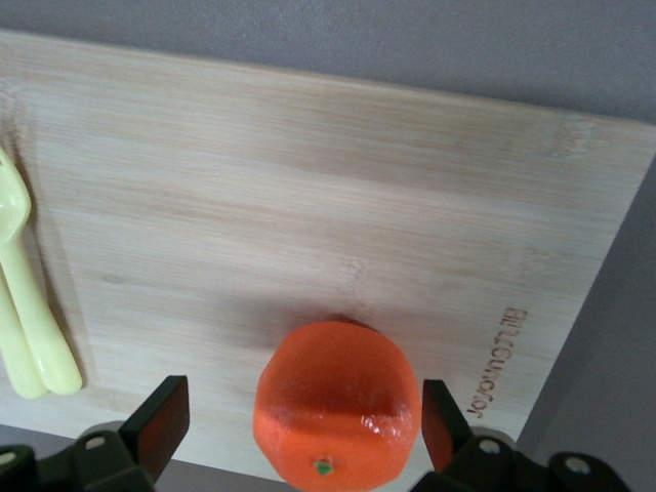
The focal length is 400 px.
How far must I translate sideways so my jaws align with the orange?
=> Right by 0.5 inches
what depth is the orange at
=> 6.0 inches
